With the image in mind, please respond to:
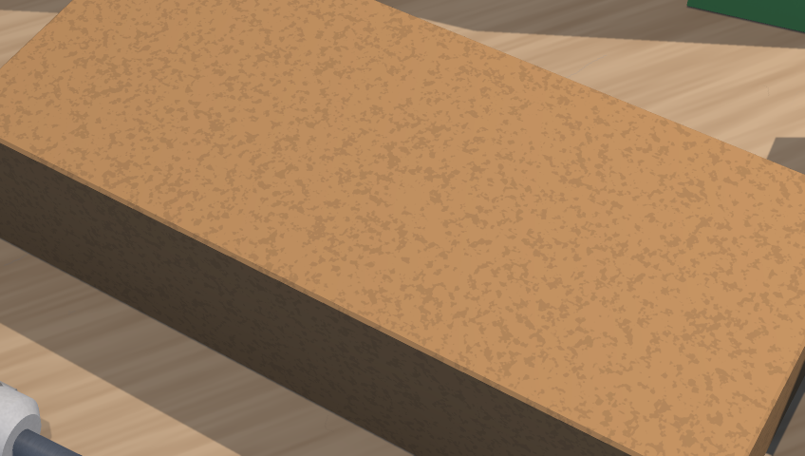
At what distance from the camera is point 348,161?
0.339 metres

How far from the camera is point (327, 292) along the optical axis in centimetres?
31.6

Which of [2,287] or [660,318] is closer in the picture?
[660,318]

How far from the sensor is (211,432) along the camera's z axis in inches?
13.84

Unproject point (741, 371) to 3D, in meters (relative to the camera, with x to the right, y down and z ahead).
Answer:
(0.072, 0.030, 0.301)

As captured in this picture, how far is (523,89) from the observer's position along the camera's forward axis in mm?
352

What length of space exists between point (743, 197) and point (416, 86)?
8.4 cm

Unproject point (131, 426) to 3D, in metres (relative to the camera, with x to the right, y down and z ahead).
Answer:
(-0.067, 0.049, 0.353)

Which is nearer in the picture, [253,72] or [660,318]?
[660,318]

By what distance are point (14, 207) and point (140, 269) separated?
4.1cm

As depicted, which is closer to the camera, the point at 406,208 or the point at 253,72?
the point at 406,208

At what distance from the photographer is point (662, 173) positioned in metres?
0.335

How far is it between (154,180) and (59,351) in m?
0.060

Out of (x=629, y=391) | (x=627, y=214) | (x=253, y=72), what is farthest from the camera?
(x=253, y=72)

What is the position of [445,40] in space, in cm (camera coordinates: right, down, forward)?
(1.1, -4.8, 36.3)

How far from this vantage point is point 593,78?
42.2 cm

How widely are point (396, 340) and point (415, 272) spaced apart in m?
0.018

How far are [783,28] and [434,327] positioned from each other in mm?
184

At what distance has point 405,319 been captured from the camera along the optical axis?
1.020ft

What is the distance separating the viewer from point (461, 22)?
438 mm

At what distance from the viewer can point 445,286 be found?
31.6 cm

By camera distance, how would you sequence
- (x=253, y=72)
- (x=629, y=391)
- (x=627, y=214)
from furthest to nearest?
(x=253, y=72) → (x=627, y=214) → (x=629, y=391)

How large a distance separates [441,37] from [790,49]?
0.124 metres
